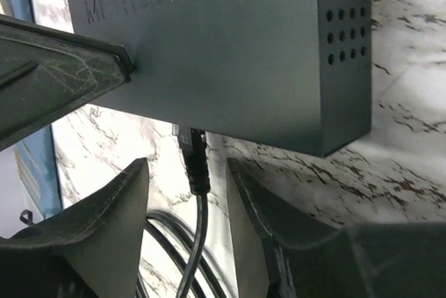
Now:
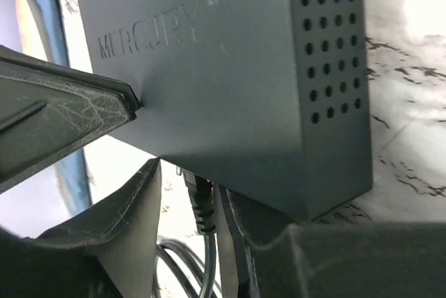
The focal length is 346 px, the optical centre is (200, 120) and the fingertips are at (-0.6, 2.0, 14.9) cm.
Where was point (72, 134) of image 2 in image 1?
[65, 97]
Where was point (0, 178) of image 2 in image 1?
out of view
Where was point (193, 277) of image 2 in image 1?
[181, 245]
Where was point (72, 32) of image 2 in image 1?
[41, 5]
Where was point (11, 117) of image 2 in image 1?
out of view
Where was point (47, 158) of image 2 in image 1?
[39, 121]
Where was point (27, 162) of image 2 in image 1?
[15, 126]
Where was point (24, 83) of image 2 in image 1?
[14, 42]
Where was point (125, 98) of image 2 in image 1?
[121, 60]
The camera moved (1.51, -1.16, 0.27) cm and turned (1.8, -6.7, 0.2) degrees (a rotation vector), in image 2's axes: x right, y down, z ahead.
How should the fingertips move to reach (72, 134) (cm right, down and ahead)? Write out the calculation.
Match in image 1: (65, 97)
Lens distortion: small
Without the rotation = (65, 97) rotated by (-1.8, 6.7, -0.2) degrees = (110, 109)
Shift in x = 110 - 72 = 38 px
Pixels from centre = 110 - 200 = -90 px
Depth = (focal length * move right - pixels from centre * move ahead) / shift = (346 * 1.51 - (-90) * 0.27) / 38 = (522.46 - (-24.3)) / 38 = 546.76 / 38 = 14.4 cm
Right of the camera = (x - centre x) * depth / focal length = (72 - 200) * 14.4 / 346 = -5.3 cm
Down from the camera = (y - centre y) * depth / focal length = (134 - 120) * 14.4 / 346 = 0.6 cm
Offset = (right, down, depth) - fingertips = (-5.3, 0.6, 14.4) - (-0.6, 2.0, 14.9) = (-4.7, -1.4, -0.5) cm
Between the fingers? maybe
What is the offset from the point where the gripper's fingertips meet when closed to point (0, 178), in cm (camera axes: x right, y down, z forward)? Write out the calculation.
Match in image 1: out of view, so can't triangulate
Estimated depth: about 15.1 cm
Right of the camera: about -8.9 cm
Down from the camera: about 2.5 cm
Offset = (right, down, depth) - fingertips = (-8.9, 2.5, 15.1) - (-0.6, 2.0, 14.9) = (-8.3, 0.5, 0.2) cm
Between the fingers? no
